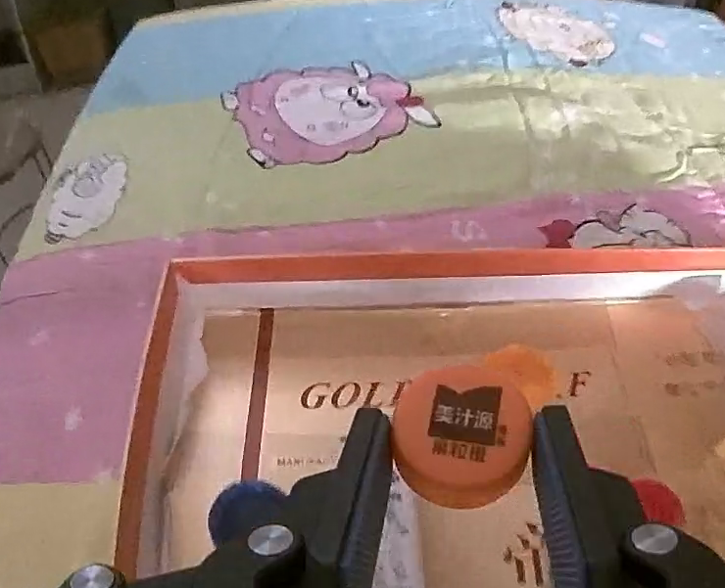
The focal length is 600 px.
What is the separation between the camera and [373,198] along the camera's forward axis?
0.995ft

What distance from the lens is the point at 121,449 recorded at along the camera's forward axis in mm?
222

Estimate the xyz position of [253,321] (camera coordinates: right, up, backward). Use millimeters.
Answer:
(-47, -12, -256)

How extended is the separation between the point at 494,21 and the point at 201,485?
386mm

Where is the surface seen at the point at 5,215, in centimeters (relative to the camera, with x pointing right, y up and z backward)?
(-87.3, 17.4, -126.1)

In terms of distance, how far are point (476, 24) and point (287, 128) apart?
7.15 inches

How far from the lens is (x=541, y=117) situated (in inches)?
13.30

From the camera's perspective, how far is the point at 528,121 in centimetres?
33.6

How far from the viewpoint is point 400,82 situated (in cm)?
37.1

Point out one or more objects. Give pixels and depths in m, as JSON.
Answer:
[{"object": "orange-rimmed box lid", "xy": [159, 331], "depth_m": 0.223}, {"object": "striped sheep-pattern cloth", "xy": [472, 106], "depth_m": 0.349}, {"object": "orange bottle cap", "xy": [462, 448], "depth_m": 0.114}]

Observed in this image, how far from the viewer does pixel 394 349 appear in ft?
0.796

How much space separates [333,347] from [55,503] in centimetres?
13.4

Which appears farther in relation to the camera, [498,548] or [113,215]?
[113,215]

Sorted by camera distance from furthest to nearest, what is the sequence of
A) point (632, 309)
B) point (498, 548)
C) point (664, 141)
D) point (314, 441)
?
1. point (664, 141)
2. point (632, 309)
3. point (314, 441)
4. point (498, 548)

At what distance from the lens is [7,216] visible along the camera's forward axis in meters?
1.258

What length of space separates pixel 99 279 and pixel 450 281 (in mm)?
170

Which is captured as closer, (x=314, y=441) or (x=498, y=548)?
(x=498, y=548)

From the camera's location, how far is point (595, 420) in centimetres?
21.5
